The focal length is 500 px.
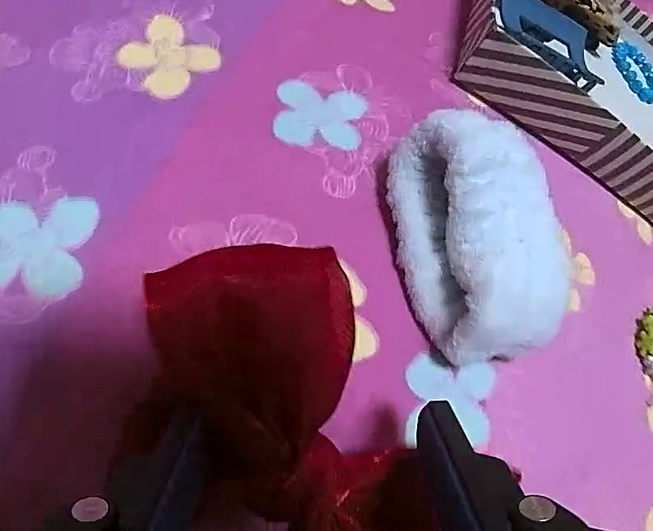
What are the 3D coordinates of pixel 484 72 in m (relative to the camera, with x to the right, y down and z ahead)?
(0.073, -0.090, 0.213)

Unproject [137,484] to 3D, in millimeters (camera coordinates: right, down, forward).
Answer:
(-34, 39, 79)

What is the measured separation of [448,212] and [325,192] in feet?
0.143

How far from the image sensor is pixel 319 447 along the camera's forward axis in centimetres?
12.1

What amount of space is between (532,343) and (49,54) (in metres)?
0.199

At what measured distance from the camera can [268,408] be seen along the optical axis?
10.4cm

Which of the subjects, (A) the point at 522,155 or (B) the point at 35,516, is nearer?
(B) the point at 35,516

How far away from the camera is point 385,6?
0.236 metres

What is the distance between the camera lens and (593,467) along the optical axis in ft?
0.551

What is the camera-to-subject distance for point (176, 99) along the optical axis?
0.166 meters

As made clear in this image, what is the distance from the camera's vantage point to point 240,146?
0.549 ft

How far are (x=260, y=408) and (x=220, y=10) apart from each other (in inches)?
6.67

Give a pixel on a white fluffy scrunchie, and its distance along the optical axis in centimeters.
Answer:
[480, 234], 14.4 centimeters

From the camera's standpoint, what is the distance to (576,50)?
0.248 m

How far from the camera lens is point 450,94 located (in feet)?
0.730

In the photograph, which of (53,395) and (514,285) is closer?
(53,395)

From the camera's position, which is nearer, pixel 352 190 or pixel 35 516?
pixel 35 516

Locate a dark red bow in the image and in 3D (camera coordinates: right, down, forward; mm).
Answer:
(260, 340), at (-13, 15, 101)

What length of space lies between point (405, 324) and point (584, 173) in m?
0.154
